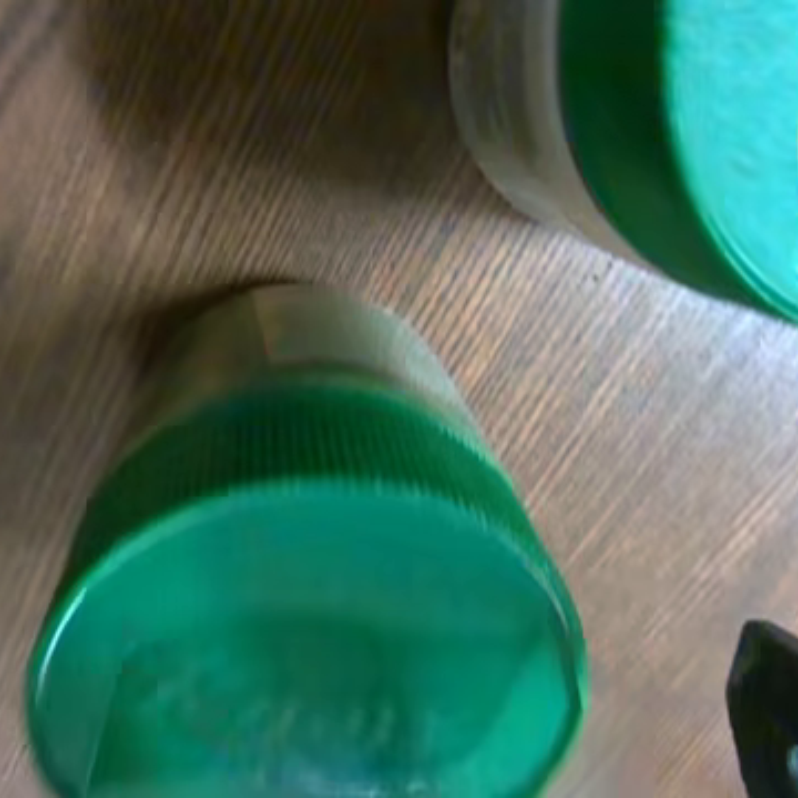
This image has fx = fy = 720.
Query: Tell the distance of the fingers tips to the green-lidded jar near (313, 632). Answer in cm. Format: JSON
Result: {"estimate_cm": 2}
